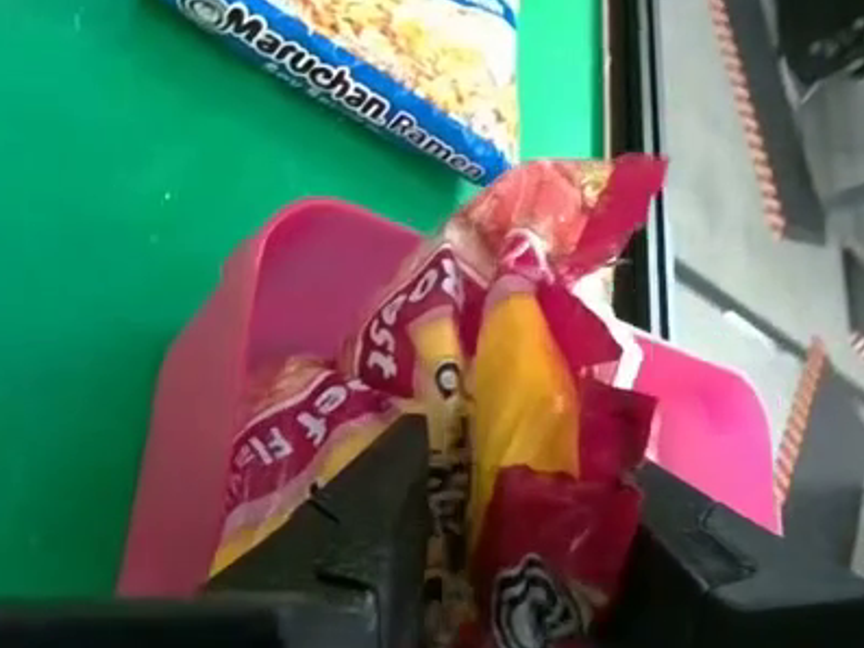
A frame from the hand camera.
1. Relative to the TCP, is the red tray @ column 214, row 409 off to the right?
nope
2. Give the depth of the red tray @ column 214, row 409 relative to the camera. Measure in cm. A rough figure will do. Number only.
13
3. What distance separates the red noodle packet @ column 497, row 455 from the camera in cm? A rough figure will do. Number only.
8
